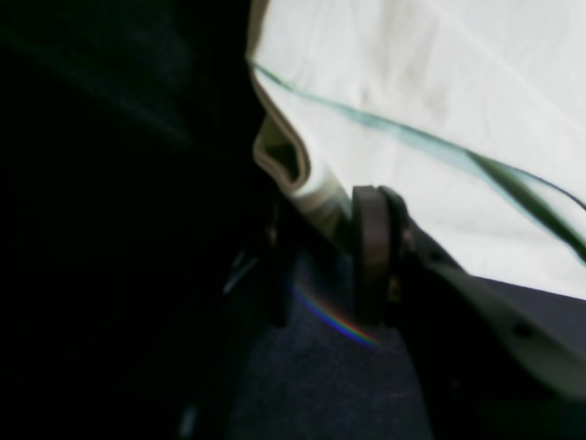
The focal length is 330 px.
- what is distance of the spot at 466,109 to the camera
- It's roughly 120 mm from the lens.
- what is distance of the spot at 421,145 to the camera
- It's roughly 118 mm from the lens.
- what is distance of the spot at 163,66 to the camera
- It's roughly 104 mm from the lens.
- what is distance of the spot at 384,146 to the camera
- It's roughly 115 mm from the lens.
